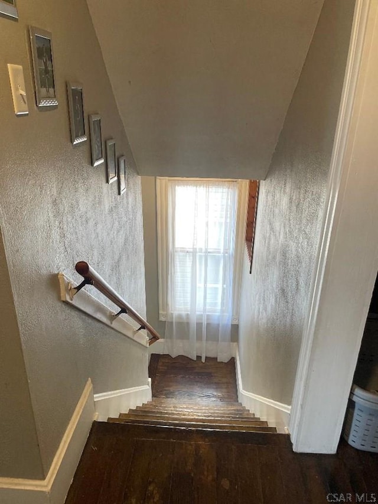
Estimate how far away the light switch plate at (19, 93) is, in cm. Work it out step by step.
Opposite edges: (14, 64), (22, 115)
Physical span: about 13.5 cm
Apparent span = sqrt((22 - 14)^2 + (115 - 64)^2) = 52 px
Focal length: about 370 px
Depth = focal length * physical span / apparent span = 370 * 13.5 / 52 = 96.1 cm
